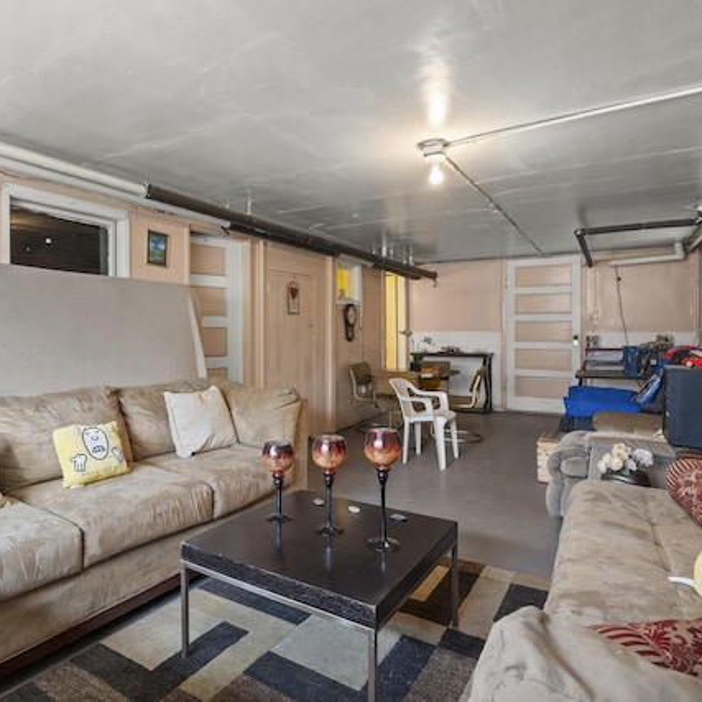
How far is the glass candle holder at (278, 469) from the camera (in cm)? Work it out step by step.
Opposite edges: (278, 441), (278, 524)
Actual span ≈ 33.1 cm
Apparent span = 524 − 441 = 83 px
Focal length ≈ 520 px
Distance from the camera = focal length × actual span ÷ apparent span = 520 × 33.1 ÷ 83 = 207.4 cm
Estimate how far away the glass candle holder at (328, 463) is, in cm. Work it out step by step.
Opposite edges: (328, 433), (328, 536)
Actual span ≈ 39.2 cm
Apparent span = 536 − 433 = 103 px
Distance from the camera = focal length × actual span ÷ apparent span = 520 × 39.2 ÷ 103 = 197.9 cm
